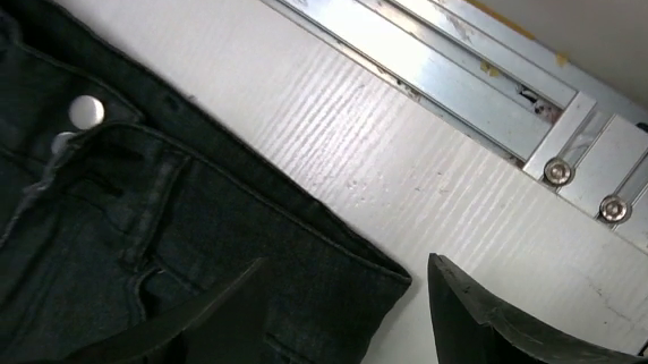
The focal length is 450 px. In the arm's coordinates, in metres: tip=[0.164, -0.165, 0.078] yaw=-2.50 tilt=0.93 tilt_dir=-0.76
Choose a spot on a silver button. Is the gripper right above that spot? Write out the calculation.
Silver button: at (84, 110)
Spot straight below the gripper: (381, 253)
Gap right in the picture: about -0.139 m
Gap up in the picture: about 0.069 m
Picture right, in the arm's axes = (cos(yaw), sin(yaw)) = (cos(-2.50), sin(-2.50)) = (-0.801, -0.598)
Picture up, in the arm's axes = (-sin(yaw), cos(yaw)) = (0.598, -0.801)
Move = gap right * picture right + gap up * picture up = -0.139 * (-0.801, -0.598) + 0.069 * (0.598, -0.801) = (0.153, 0.028) m
New position = tip + move = (0.164, -0.165) + (0.153, 0.028) = (0.317, -0.137) m
Distance to move = sqrt(0.153^2 + 0.028^2) = 0.156 m
Lined up (within 0.02 m)? 0.156 >= 0.02, so no
